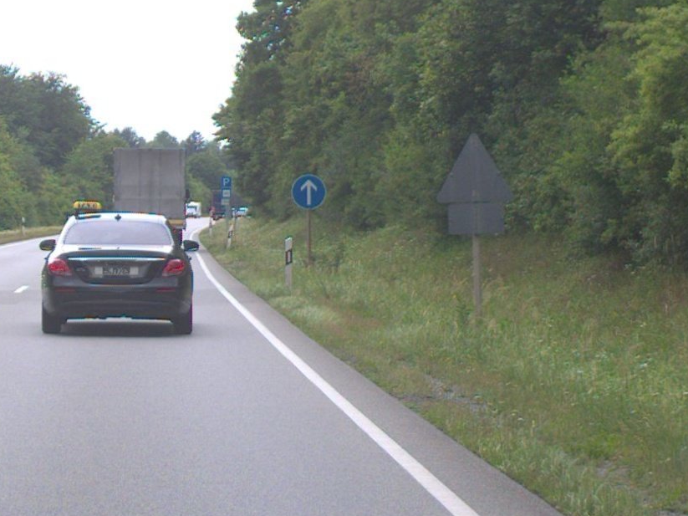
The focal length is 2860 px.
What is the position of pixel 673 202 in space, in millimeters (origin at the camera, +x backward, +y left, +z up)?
(-35949, -4081, 685)

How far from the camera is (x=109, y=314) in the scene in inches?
1300

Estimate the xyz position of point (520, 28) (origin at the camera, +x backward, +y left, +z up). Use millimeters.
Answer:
(-47888, -2920, 3795)

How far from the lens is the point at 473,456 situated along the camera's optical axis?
59.2 feet

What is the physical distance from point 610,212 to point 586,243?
778 cm

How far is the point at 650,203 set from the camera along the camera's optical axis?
1525 inches

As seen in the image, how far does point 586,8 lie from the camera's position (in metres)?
46.4

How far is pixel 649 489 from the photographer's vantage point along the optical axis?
54.6 feet

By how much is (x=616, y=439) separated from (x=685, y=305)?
1268 cm

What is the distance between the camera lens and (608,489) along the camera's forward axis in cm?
1516

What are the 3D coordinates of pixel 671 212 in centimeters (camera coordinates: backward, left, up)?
(-3749, -424, 58)

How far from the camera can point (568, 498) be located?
15.2 meters

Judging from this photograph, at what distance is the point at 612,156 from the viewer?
125 feet

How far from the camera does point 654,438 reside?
764 inches
